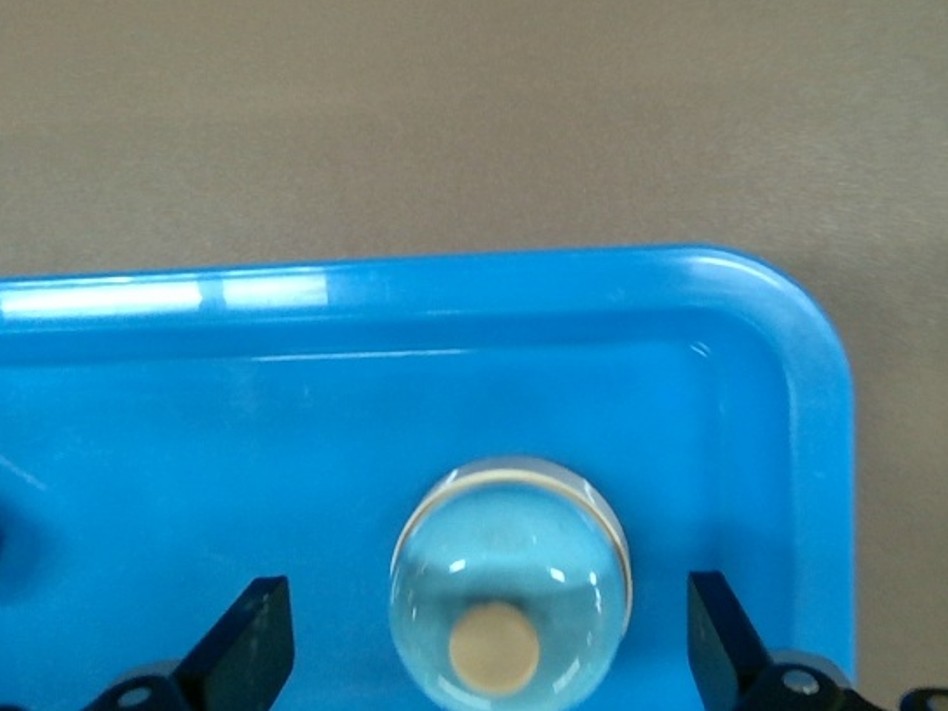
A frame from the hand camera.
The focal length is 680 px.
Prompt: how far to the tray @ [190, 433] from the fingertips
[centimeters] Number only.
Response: 9.9

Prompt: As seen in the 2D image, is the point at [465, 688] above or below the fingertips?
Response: below

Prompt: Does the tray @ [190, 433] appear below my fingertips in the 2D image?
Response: no

